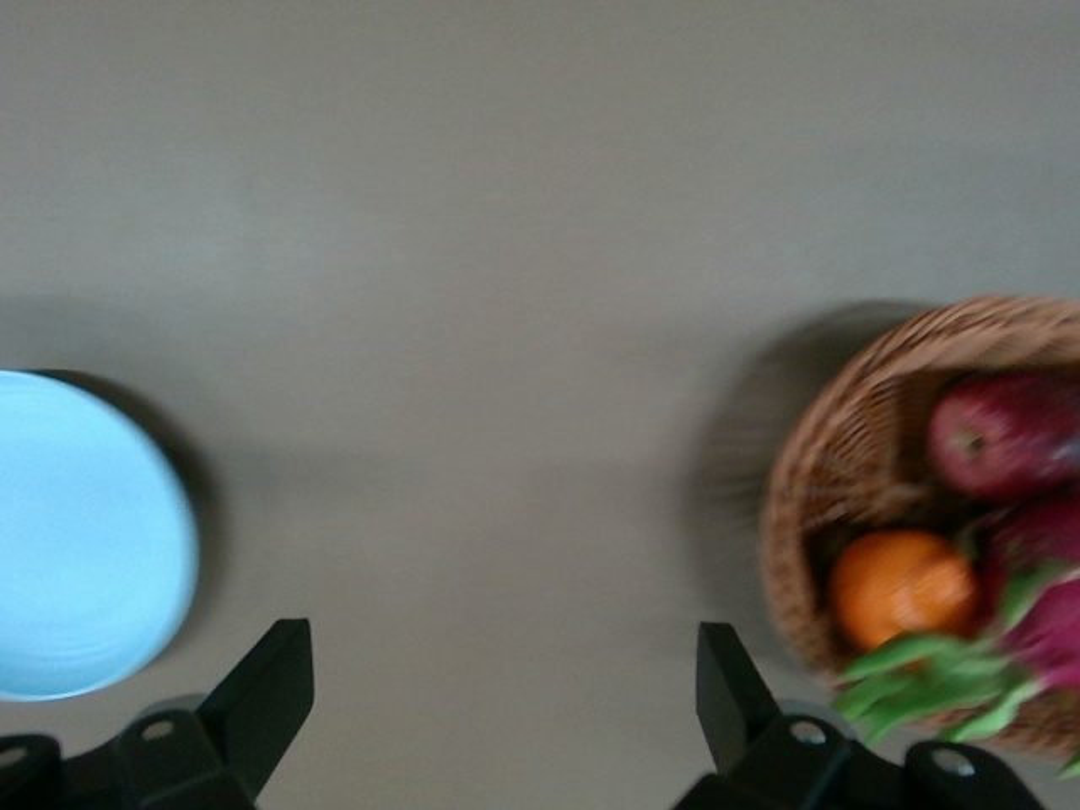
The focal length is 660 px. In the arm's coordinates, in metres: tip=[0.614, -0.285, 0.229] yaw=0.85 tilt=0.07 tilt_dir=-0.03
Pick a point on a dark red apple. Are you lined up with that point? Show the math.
Dark red apple: pixel (1003, 437)
Where the gripper would land: (512, 461)
Gap right in the picture ≈ 0.256 m
Gap up in the picture ≈ 0.020 m
Picture right, in the arm's axes = (cos(yaw), sin(yaw)) = (cos(0.85), sin(0.85)) = (0.660, 0.751)
Picture up, in the arm's axes = (-sin(yaw), cos(yaw)) = (-0.751, 0.660)
Move = gap right × picture right + gap up × picture up = 0.256 × (0.660, 0.751) + 0.020 × (-0.751, 0.660) = (0.154, 0.205) m
Target = tip + move = (0.614, -0.285) + (0.154, 0.205) = (0.768, -0.080) m
Length of the move = √(0.154² + 0.205²) = 0.256 m
Lined up (within 0.02 m)? 0.256 ≥ 0.02, so no
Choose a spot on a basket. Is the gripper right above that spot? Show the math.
Basket: pixel (849, 471)
Where the gripper would land: (512, 461)
Gap right in the picture ≈ 0.201 m
Gap up in the picture ≈ -0.009 m
Picture right, in the arm's axes = (cos(yaw), sin(yaw)) = (cos(0.85), sin(0.85)) = (0.660, 0.751)
Picture up, in the arm's axes = (-sin(yaw), cos(yaw)) = (-0.751, 0.660)
Move = gap right × picture right + gap up × picture up = 0.201 × (0.660, 0.751) + (-0.009) × (-0.751, 0.660) = (0.139, 0.145) m
Target = tip + move = (0.614, -0.285) + (0.139, 0.145) = (0.753, -0.140) m
Length of the move = √(0.139² + 0.145²) = 0.201 m
Lined up (within 0.02 m)? 0.201 ≥ 0.02, so no
